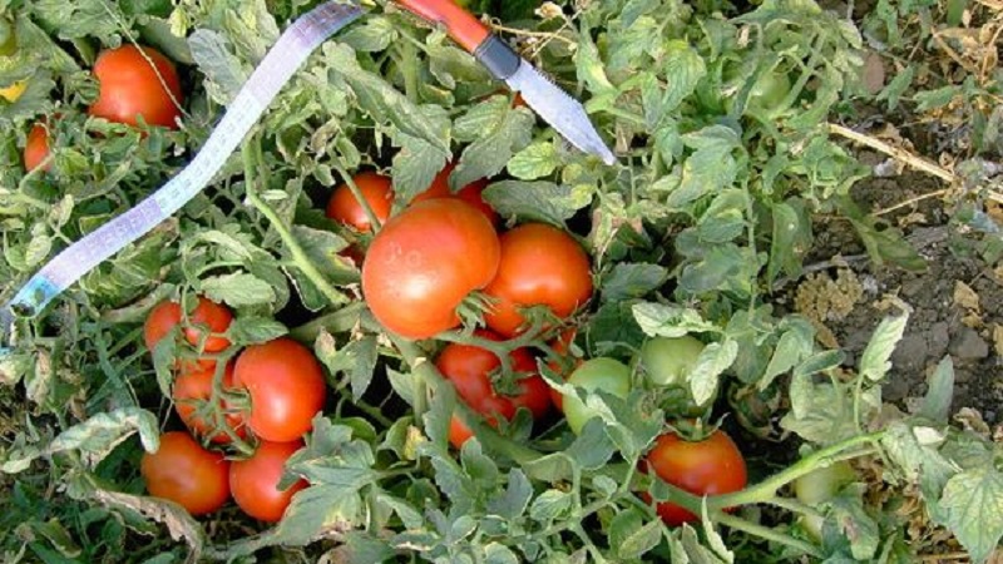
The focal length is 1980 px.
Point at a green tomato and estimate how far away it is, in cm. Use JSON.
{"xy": [594, 380], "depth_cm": 108.6}
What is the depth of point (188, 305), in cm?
112.9
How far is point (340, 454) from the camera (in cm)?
107.9
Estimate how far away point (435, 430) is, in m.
1.052
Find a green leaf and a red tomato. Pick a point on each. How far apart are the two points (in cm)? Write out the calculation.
Green leaf: at (537, 201), depth: about 113.4 cm
Red tomato: at (428, 266), depth: about 106.4 cm
Gap across the image: about 7.1 cm
Depth gap = 113.4 - 106.4 = 7.0 cm
Straight-line distance = sqrt(gap across the image^2 + depth gap^2) = sqrt(7.1^2 + 7.0^2) = 10.0 cm
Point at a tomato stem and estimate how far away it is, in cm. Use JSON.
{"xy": [278, 224], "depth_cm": 108.8}
